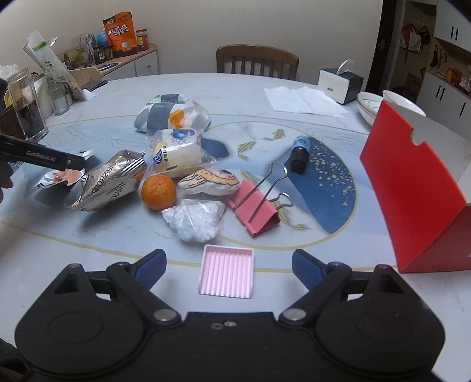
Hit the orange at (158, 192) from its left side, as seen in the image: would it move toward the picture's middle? yes
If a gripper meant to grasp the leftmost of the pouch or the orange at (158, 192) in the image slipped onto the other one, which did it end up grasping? the orange
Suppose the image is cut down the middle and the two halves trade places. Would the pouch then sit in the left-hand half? no
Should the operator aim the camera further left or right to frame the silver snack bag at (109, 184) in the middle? left
